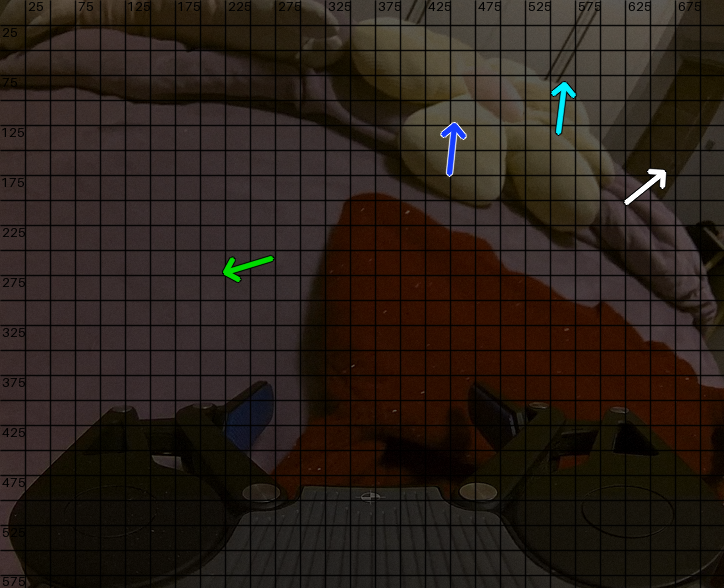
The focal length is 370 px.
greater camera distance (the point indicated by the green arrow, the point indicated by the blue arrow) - the point indicated by the blue arrow
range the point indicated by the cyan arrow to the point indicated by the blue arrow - 167.2 cm
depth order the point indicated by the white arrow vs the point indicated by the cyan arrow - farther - the point indicated by the white arrow
